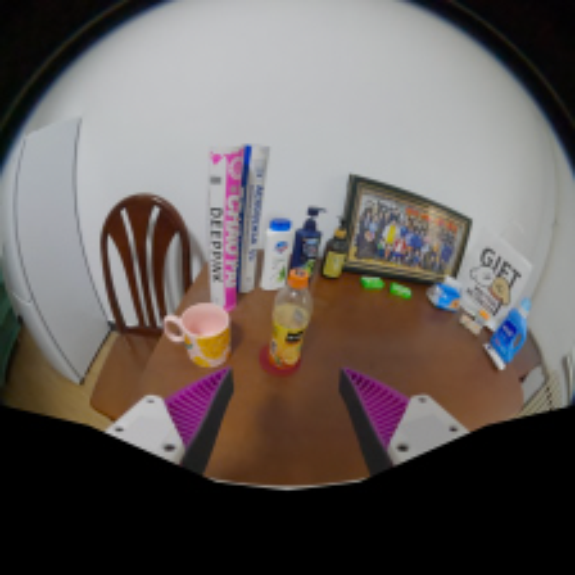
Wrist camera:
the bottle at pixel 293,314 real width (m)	0.057
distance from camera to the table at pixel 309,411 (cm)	36.8
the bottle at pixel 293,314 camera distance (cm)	34.2
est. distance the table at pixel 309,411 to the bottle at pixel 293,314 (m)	0.194
